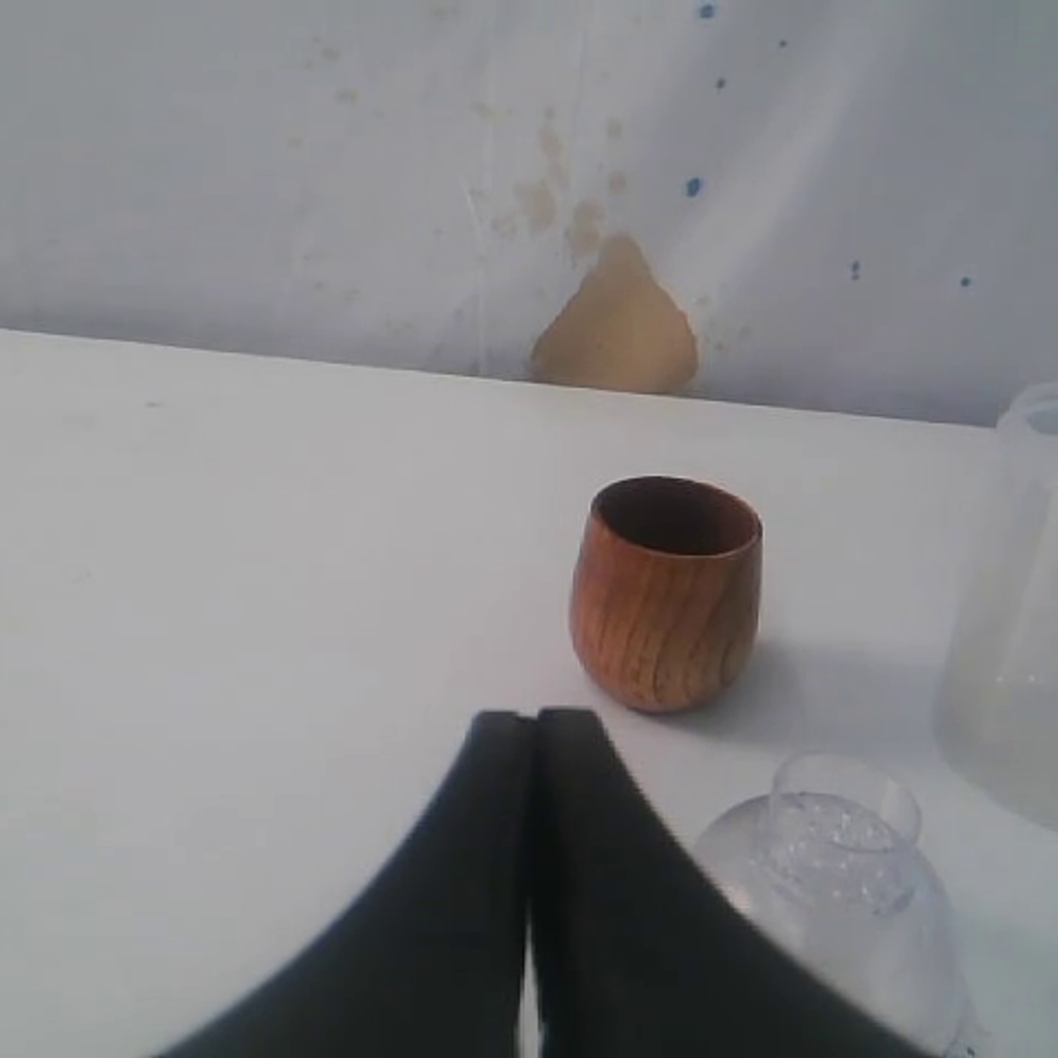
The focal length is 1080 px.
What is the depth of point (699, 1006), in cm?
6.5
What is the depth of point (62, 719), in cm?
40.9
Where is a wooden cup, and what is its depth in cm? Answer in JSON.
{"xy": [664, 605], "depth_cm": 39.3}
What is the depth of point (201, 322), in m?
0.782
